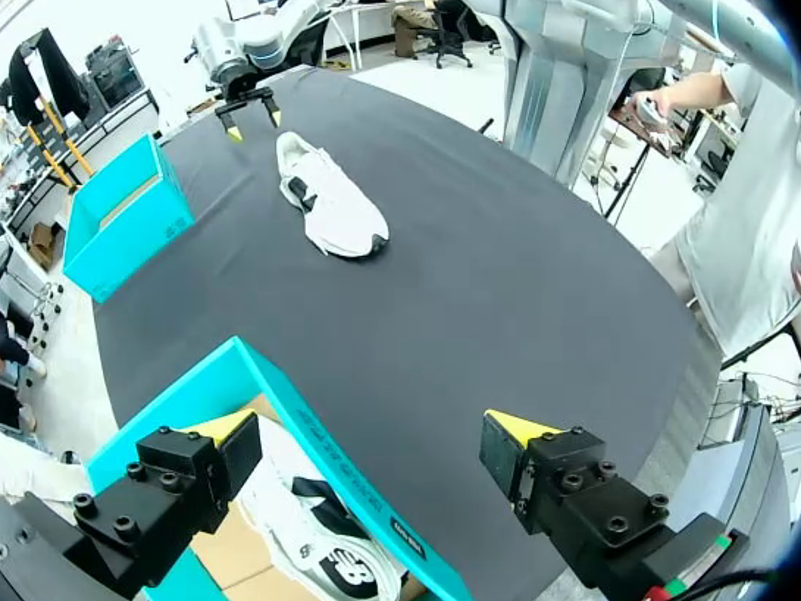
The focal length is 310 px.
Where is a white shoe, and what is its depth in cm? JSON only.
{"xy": [343, 225], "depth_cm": 45.5}
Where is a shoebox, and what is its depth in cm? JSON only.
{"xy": [131, 210], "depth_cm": 44.3}
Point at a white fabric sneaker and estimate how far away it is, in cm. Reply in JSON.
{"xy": [318, 544], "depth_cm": 22.2}
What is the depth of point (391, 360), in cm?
41.0
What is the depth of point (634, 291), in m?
0.423
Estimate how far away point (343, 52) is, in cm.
302.5
